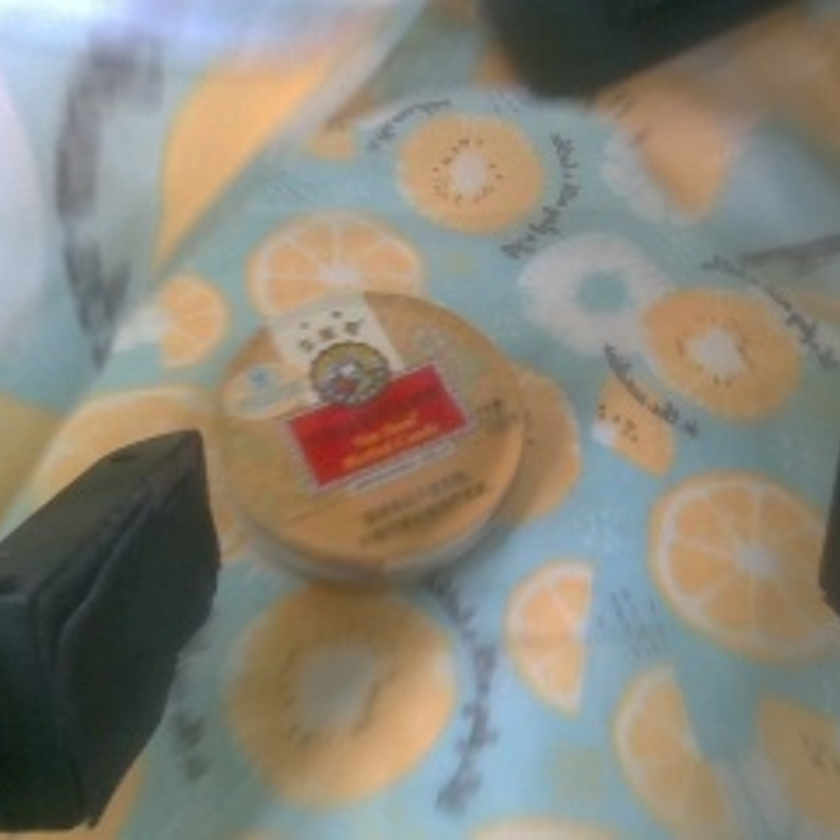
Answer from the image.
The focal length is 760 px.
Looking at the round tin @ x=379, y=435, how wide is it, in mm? Just about 66 millimeters.
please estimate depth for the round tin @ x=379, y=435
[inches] The round tin @ x=379, y=435 sits about 6.6 inches away.
